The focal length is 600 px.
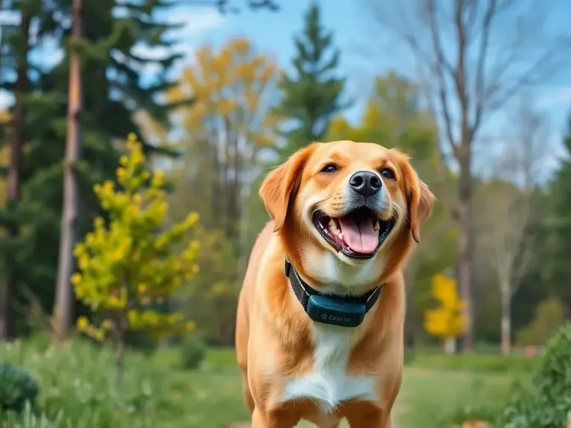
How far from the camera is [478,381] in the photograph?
10155mm

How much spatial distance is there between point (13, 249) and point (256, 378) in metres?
12.3

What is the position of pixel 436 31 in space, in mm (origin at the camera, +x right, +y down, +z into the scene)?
(4544, -5508, 18526)

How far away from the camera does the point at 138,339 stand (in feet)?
50.2

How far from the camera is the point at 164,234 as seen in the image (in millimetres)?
7936

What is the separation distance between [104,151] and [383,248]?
450 inches

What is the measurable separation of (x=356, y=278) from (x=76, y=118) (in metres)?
10.0

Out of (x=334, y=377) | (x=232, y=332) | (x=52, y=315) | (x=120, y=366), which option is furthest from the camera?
(x=232, y=332)

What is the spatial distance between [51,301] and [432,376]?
9.30 meters

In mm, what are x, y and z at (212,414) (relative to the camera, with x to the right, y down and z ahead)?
(-838, 2311, 6915)

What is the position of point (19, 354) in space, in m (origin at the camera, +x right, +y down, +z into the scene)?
(-4.13, 2.19, 9.18)

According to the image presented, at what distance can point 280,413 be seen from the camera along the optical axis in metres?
3.02

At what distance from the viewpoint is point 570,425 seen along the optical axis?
13.6 feet

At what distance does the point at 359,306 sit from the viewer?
293 cm

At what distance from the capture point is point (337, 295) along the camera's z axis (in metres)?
2.98

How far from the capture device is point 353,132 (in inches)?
720

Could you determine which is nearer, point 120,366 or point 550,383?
point 550,383

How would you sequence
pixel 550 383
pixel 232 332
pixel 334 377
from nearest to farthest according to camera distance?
1. pixel 334 377
2. pixel 550 383
3. pixel 232 332

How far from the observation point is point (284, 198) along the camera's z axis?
298cm

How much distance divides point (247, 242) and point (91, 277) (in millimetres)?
16731

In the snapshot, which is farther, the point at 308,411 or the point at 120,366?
the point at 120,366

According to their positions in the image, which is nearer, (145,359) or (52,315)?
(145,359)

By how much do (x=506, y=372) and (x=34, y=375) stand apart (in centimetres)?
1080
